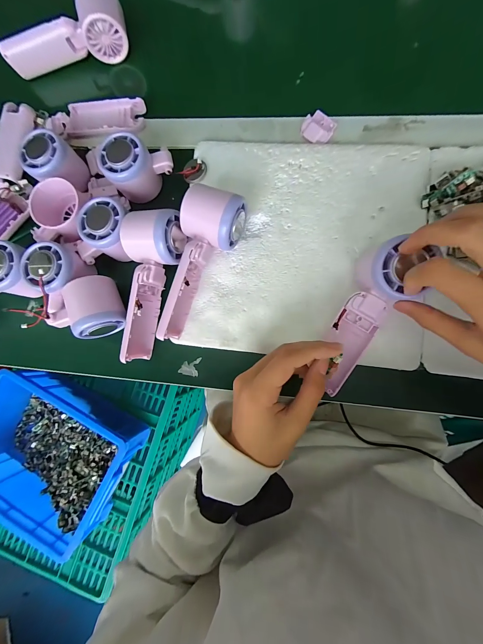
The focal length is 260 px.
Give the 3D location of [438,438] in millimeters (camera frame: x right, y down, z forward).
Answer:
(295, 173, 389)

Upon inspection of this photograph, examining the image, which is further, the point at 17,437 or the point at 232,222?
the point at 17,437

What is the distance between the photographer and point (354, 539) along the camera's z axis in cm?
23.6

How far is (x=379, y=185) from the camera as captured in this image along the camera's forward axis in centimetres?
29.2

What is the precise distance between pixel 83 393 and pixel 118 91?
0.608 m

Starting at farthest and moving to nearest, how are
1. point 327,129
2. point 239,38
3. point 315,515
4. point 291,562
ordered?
point 239,38 → point 327,129 → point 315,515 → point 291,562

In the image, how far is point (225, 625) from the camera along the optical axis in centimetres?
18.2

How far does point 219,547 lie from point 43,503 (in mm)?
539

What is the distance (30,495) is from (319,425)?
0.657 meters

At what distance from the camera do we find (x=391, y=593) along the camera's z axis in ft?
0.612

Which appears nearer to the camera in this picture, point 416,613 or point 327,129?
point 416,613

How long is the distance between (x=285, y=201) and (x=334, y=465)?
32.6 cm

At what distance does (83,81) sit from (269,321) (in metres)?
0.457

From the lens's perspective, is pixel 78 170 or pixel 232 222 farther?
pixel 78 170

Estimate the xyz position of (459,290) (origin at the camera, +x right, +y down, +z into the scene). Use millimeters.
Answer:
(141, -20, 168)

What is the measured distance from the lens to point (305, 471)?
1.059 feet

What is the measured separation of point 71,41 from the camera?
34.1cm

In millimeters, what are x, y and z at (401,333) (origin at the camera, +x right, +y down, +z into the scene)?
(164, 12, 266)

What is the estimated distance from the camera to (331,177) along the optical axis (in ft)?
0.974

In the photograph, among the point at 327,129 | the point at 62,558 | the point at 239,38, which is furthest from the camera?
the point at 62,558

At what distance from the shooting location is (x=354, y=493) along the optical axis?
284 millimetres

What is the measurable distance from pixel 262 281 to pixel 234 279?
0.106 ft

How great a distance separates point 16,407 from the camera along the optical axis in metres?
0.628
